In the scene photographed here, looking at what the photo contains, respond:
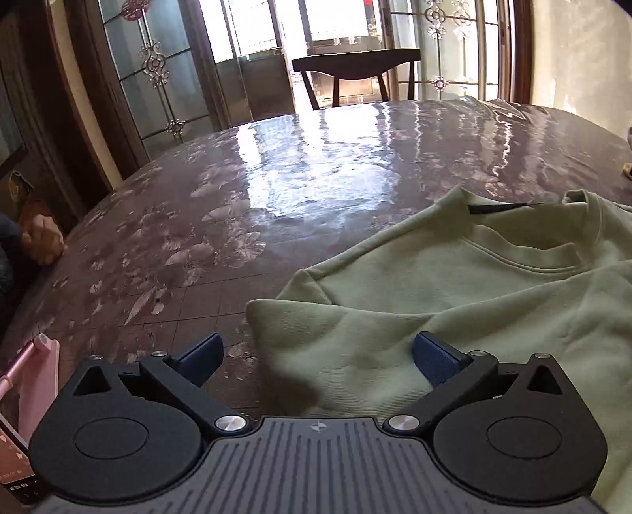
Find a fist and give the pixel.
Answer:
(42, 239)

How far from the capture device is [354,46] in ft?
5.796

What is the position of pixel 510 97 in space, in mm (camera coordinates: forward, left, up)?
(1851, -1666, 1431)

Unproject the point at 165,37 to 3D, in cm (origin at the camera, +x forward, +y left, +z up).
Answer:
(156.0, 118.5, 175.5)

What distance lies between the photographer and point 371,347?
13.4 centimetres

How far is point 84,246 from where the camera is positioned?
1.081 ft

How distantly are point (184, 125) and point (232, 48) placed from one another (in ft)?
2.420

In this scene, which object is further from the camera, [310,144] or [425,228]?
[310,144]

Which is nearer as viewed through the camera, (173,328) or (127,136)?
(173,328)

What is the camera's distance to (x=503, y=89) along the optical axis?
5.959 ft

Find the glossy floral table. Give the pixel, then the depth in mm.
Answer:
(316, 158), 367 mm

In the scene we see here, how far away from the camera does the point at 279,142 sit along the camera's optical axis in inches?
17.15

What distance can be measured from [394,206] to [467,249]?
0.284ft

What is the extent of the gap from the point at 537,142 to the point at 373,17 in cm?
201.1

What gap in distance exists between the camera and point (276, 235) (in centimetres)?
26.1

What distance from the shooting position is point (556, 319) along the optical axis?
0.138 m

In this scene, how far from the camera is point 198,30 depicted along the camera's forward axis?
1.524 metres

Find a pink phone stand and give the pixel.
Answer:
(38,380)

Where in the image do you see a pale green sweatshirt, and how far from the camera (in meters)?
(454,285), 0.181 meters

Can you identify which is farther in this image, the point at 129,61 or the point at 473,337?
the point at 129,61

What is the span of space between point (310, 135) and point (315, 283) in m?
0.329
